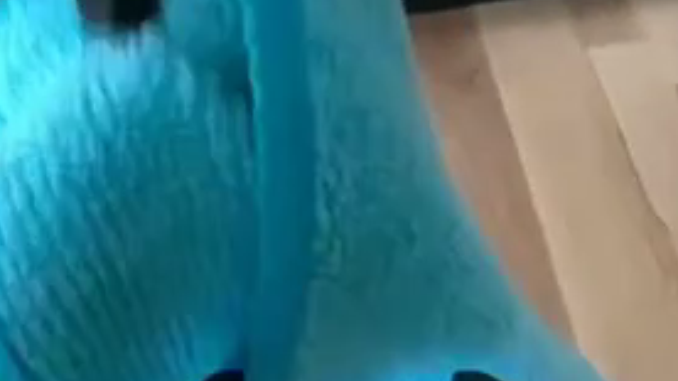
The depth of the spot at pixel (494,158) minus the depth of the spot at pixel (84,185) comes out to 29.8 centimeters.
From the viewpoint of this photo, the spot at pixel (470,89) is 44.4 centimeters away.
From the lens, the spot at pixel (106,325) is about 11.2 centimeters away.
